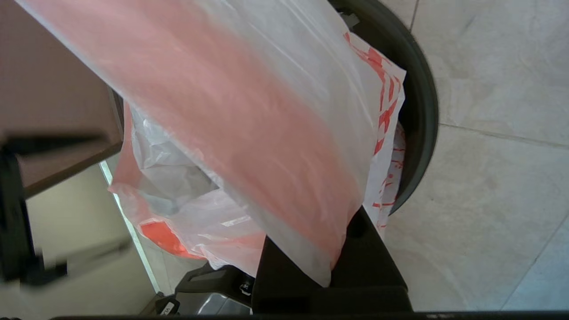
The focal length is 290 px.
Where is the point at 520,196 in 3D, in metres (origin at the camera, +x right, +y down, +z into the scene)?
(0.410, 0.065, 0.490)

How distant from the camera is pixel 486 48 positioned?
418 mm

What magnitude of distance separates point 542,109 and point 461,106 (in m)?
0.107

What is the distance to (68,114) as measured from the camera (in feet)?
1.971

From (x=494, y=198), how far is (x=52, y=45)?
0.874 metres

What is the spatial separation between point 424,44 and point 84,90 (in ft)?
2.230

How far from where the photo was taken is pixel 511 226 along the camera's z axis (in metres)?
0.516

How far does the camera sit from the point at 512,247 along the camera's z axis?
1.743 ft

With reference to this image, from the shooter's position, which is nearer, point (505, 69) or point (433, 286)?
point (505, 69)

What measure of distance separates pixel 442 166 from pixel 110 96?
2.428ft

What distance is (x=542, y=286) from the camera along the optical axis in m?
0.540

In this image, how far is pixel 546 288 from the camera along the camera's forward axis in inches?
21.19

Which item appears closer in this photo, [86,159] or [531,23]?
[531,23]

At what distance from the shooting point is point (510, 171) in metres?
0.479

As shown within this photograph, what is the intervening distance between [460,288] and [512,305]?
96 millimetres

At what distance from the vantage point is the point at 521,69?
1.357ft

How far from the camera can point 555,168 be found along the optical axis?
0.452 m

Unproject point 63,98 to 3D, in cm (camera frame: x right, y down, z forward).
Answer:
(-45.4, -12.4, 58.5)

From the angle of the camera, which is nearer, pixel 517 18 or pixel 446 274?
pixel 517 18

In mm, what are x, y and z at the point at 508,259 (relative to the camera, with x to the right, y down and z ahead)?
(432, 193, 543)

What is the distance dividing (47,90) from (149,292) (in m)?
0.978
